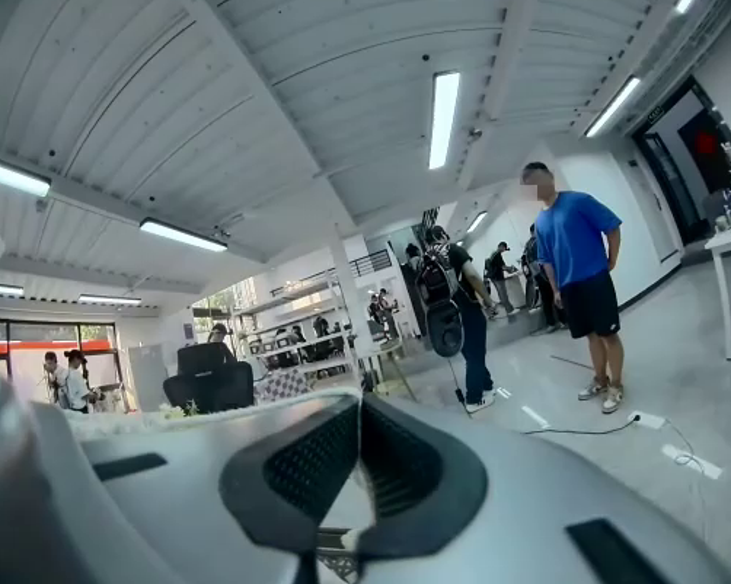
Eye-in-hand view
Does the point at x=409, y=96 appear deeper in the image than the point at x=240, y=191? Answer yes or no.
No.
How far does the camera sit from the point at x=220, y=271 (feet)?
13.0 ft.
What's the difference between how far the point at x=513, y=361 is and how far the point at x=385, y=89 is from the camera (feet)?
3.1 ft.
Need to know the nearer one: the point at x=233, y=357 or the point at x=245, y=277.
The point at x=233, y=357.
